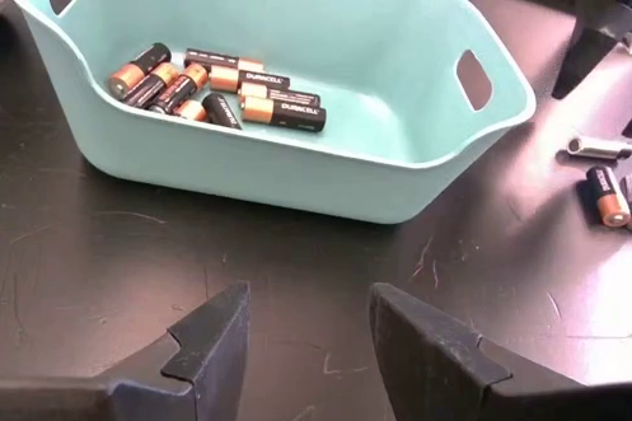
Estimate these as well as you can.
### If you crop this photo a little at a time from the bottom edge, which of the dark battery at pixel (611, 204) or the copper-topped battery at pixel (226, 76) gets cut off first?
The dark battery

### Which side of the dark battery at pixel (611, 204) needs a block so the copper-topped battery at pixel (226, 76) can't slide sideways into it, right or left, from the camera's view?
Left

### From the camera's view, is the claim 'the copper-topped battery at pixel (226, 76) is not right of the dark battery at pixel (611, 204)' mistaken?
No

